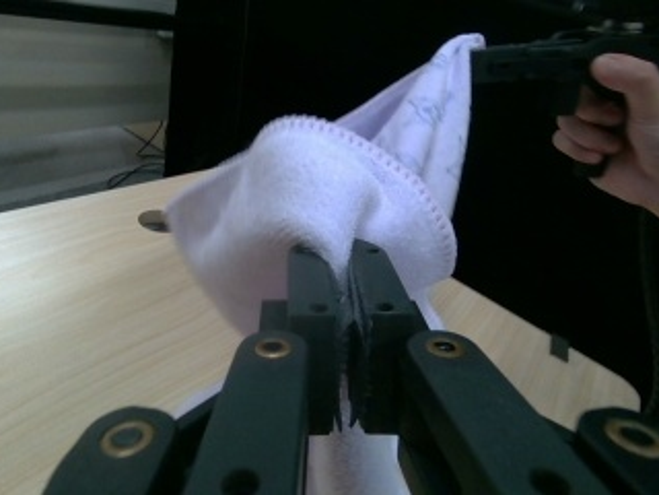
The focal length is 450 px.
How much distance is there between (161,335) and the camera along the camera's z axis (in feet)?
1.209

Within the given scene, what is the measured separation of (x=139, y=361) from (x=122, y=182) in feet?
5.414

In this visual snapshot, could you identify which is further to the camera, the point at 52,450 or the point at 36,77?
the point at 36,77

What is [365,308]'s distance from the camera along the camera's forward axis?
0.270 ft

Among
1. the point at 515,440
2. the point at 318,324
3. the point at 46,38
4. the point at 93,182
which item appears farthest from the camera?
the point at 93,182

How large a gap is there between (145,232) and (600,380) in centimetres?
52.3

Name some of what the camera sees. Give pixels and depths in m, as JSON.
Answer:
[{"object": "towel", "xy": [338, 194], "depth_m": 0.116}]

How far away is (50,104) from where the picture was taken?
56.27 inches

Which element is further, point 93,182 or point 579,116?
point 93,182

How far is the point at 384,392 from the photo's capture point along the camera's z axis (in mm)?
82

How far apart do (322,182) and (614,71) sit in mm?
286

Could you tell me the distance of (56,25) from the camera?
1.321 m

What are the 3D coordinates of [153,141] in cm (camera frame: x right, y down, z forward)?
(-84.8, -51.1, 208.3)

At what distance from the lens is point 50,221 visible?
443 mm

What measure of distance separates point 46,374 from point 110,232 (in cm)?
19.5

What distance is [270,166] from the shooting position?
12.3 centimetres

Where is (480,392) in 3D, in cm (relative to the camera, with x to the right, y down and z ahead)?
(2.0, 2.0, 6.2)

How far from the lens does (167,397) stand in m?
0.322
